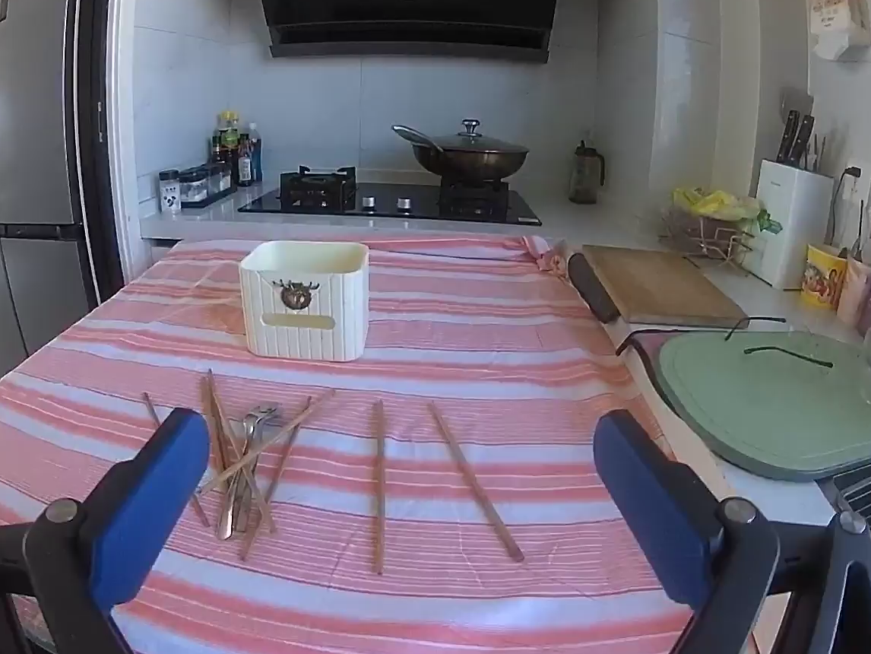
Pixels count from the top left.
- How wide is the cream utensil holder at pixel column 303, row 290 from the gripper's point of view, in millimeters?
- Roughly 166 mm
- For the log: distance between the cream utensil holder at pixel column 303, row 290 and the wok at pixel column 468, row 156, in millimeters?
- Roughly 696 mm
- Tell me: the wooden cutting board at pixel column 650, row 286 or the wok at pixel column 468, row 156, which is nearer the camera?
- The wooden cutting board
